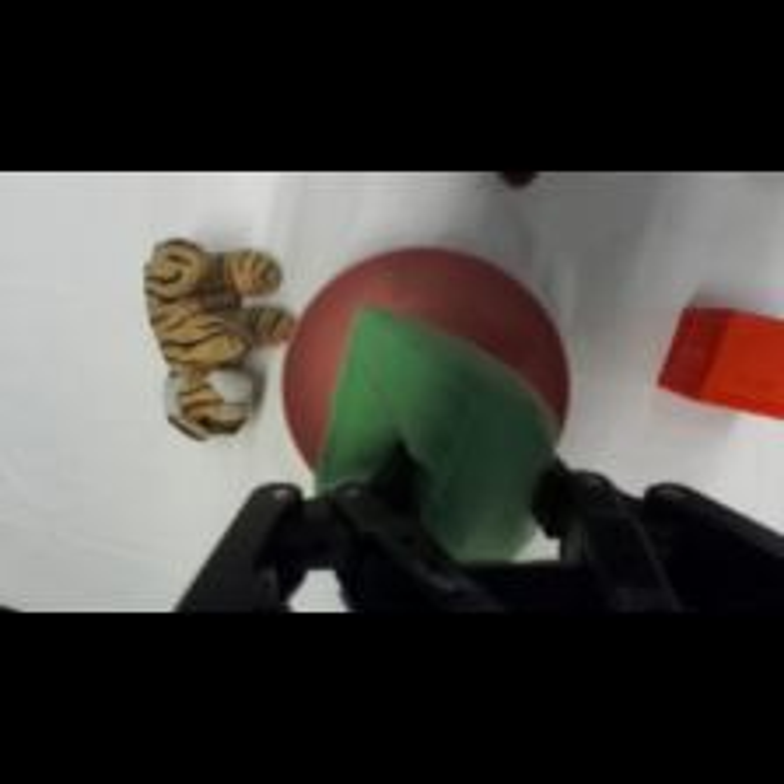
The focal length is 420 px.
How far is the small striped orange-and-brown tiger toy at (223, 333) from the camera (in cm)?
28.3
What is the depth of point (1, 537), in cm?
39.8
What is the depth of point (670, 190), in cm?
27.8
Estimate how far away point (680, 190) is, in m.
0.277
